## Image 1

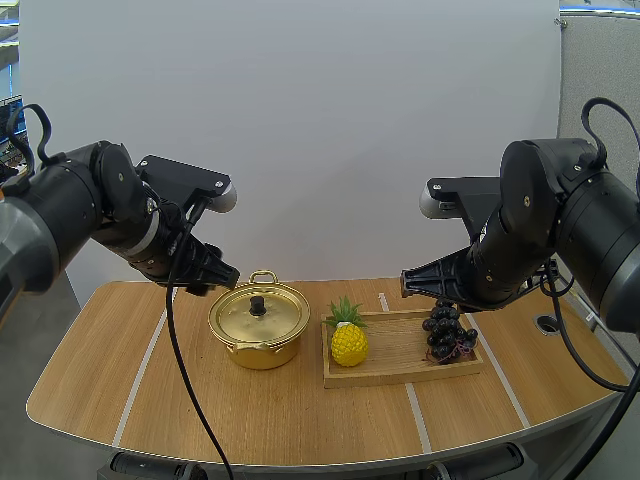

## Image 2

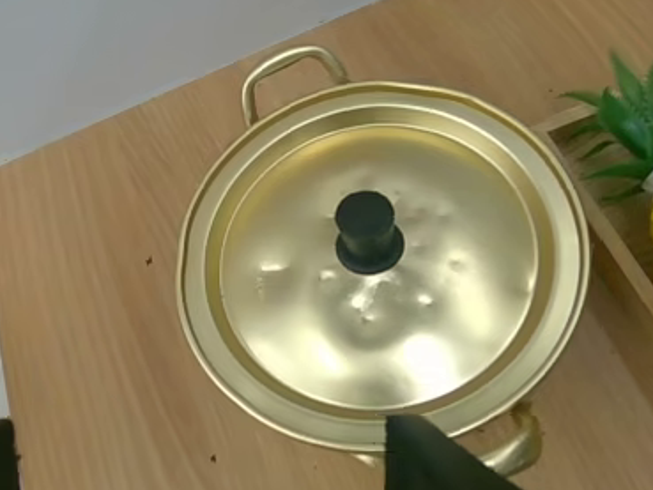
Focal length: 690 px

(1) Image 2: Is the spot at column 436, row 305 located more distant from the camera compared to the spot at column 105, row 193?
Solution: no
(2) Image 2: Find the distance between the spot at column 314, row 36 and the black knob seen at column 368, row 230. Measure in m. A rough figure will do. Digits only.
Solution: 0.23
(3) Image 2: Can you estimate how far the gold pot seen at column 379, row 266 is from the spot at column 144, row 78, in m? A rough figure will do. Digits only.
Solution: 0.23
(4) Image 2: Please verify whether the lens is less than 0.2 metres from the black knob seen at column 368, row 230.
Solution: no
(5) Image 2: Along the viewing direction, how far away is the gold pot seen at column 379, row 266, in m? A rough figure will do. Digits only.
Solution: 0.28
